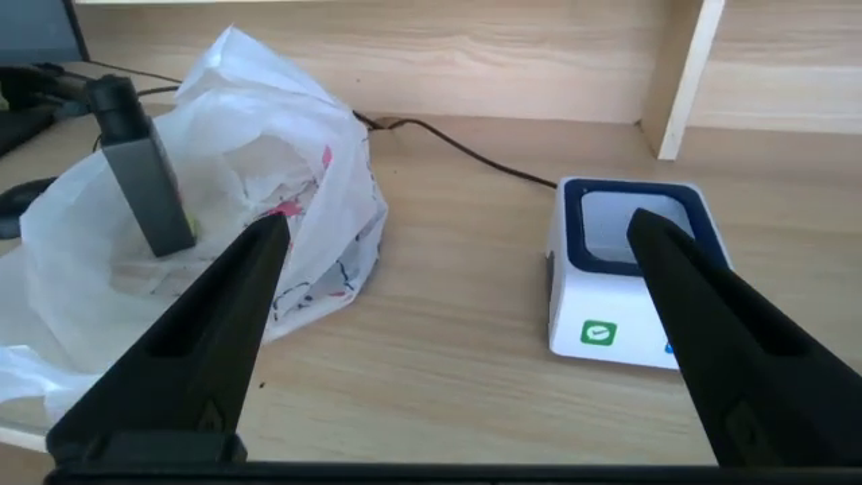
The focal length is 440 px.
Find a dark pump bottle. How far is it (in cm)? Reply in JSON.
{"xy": [142, 170], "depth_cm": 30.7}
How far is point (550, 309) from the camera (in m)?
0.284
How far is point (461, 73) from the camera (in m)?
0.552
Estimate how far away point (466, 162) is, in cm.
47.9
